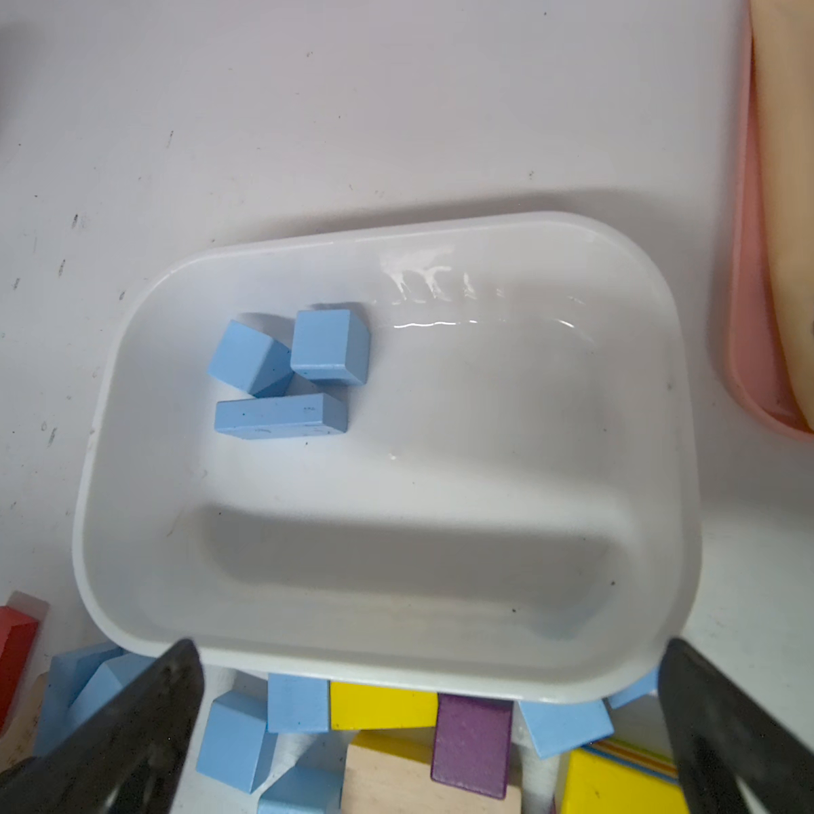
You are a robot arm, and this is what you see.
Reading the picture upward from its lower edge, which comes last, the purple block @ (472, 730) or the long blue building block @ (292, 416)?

the long blue building block

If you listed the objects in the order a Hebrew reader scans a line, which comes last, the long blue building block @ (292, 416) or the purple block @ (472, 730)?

the long blue building block

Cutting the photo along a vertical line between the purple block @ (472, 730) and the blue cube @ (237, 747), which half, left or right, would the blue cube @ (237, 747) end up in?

left

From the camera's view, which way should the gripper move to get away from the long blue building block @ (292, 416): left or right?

right

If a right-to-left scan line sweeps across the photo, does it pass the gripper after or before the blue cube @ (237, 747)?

before

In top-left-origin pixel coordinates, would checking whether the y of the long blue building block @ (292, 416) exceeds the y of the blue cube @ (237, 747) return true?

no

